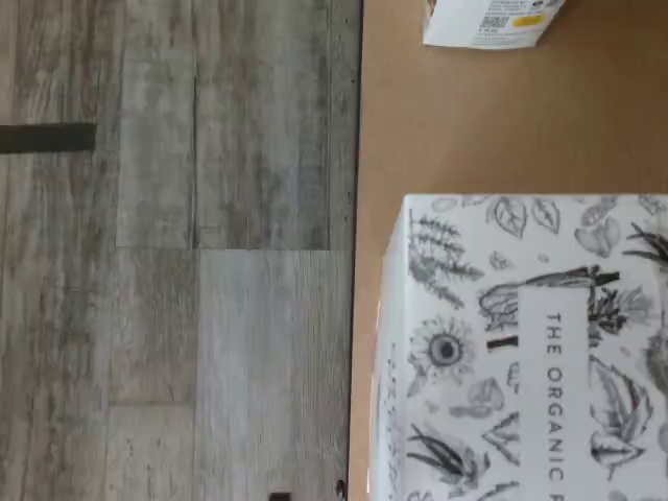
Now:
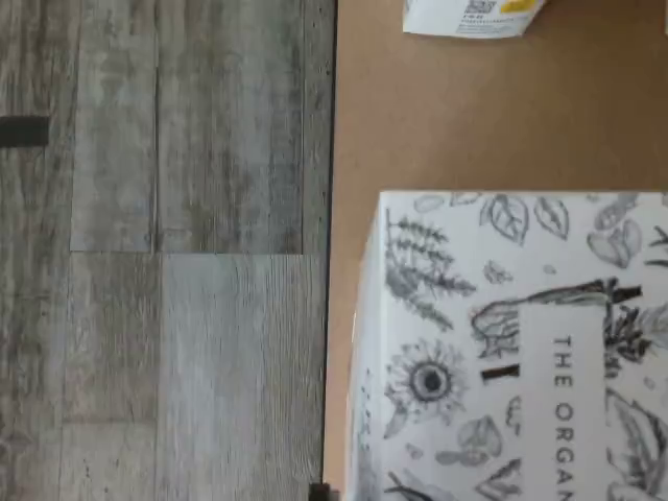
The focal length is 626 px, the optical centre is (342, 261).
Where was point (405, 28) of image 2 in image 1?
[425, 40]
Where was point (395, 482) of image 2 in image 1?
[416, 432]
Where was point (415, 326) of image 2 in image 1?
[433, 305]
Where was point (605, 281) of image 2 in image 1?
[589, 268]
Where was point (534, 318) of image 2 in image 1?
[531, 299]
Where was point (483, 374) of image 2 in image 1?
[489, 343]
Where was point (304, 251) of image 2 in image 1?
[330, 247]
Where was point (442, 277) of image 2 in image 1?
[455, 264]
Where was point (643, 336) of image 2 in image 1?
[620, 313]
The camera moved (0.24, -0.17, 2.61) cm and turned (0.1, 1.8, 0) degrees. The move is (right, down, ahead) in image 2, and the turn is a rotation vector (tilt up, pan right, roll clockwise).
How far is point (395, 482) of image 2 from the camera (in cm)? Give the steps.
In image 1: (416, 432)
Lens distortion: small
Without the rotation = (416, 432) rotated by (-0.1, -1.8, 0) degrees = (396, 433)
Shift in y = 433 − 482 = -49 px
Pixels from centre = 433 − 261 = 172 px
Depth = (focal length × move down − pixels from centre × move ahead) / shift = (626 × (-0.17) − 172 × 2.61) / (-49) = (-106.42 − 448.92) / (-49) = -555.34 / (-49) = 11.3 cm
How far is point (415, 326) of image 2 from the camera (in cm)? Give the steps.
In image 1: (433, 305)
Lens distortion: small
Without the rotation = (433, 305) rotated by (-0.1, -1.8, 0) degrees = (413, 306)
Shift in y = 306 − 326 = -20 px
Pixels from centre = 306 − 261 = 45 px
Depth = (focal length × move down − pixels from centre × move ahead) / shift = (626 × (-0.17) − 45 × 2.61) / (-20) = (-106.42 − 117.45) / (-20) = -223.87 / (-20) = 11.2 cm
